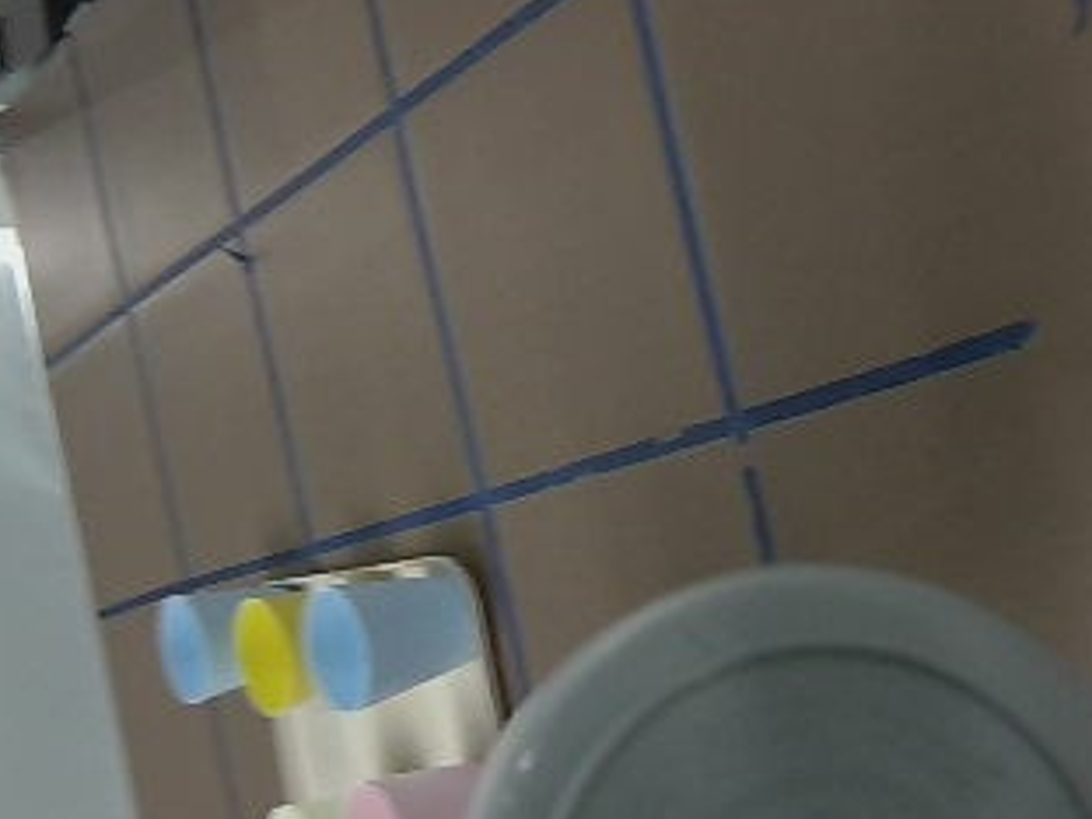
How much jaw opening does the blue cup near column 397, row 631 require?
Around 6.5 centimetres.
